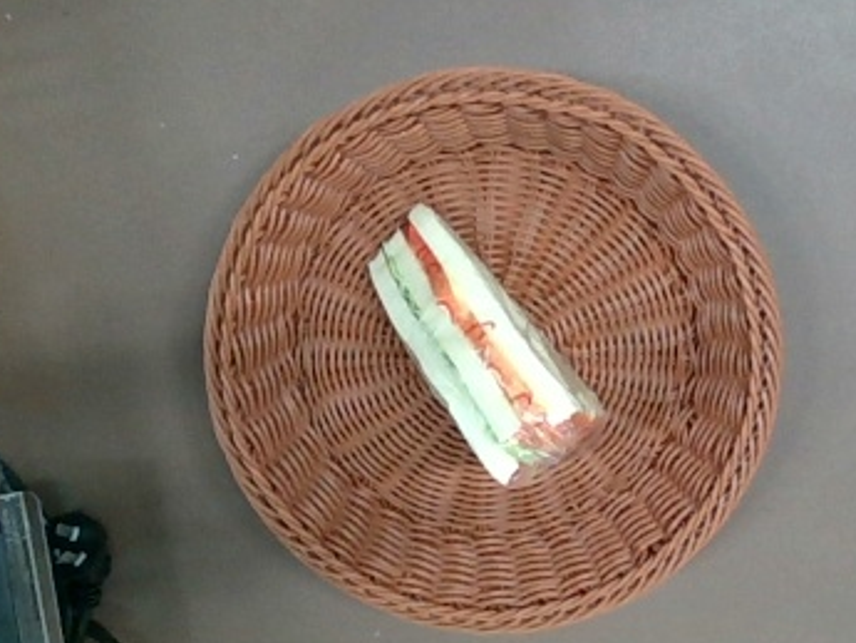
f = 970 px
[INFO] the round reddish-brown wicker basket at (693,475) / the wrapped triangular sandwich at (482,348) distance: 14.0cm
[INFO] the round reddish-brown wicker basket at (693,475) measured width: 29.2cm
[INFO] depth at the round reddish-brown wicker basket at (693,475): 51.6cm
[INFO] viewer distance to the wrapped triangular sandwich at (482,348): 46.1cm
